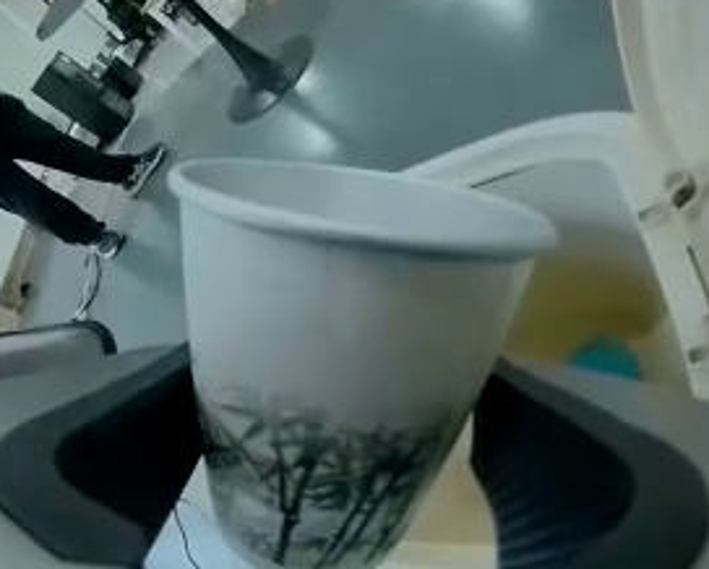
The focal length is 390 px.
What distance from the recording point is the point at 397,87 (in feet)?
2.87

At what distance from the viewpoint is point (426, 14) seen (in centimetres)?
91.0

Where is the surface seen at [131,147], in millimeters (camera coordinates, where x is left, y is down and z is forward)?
(1377, -778, 2091)

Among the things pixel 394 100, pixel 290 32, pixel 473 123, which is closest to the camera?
pixel 473 123

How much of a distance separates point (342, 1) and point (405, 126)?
83.5cm

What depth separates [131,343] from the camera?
3.809ft

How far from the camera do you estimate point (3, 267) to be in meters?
2.26

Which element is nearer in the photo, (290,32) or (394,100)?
(394,100)

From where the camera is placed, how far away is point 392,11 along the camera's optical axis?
3.309ft

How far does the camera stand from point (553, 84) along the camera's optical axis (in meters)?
0.61

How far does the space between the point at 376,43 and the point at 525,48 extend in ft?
1.61

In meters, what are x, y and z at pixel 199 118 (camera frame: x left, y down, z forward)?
(0.712, -0.725, 1.589)

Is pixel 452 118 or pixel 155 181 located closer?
pixel 452 118

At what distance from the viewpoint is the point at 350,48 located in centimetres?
106.1

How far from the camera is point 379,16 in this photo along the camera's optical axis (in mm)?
1036

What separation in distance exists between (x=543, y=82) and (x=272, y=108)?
2.917ft

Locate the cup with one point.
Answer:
(340,364)

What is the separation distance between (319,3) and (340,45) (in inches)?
17.73
